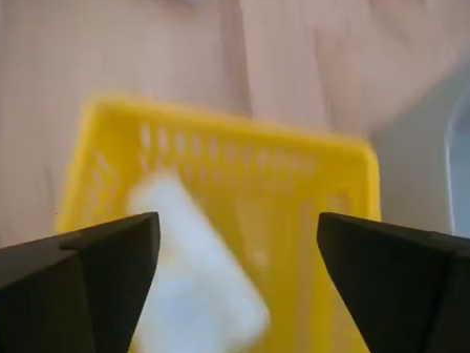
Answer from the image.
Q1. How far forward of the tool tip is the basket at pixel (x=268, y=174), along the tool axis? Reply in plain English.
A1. The forward offset of the basket at pixel (x=268, y=174) from the gripper's fingertips along the approach axis is 0.046 m.

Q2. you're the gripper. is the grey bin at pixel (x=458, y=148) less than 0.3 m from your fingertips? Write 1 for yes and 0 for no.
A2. 1

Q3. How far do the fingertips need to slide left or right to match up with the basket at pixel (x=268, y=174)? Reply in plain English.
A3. Lining my fingers up with the basket at pixel (x=268, y=174) takes a sideways move of 0.015 m right.

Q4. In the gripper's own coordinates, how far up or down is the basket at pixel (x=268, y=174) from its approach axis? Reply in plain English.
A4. In the wrist view, the vertical jog that puts the tool tip in line with the basket at pixel (x=268, y=174) is 0.002 m up.

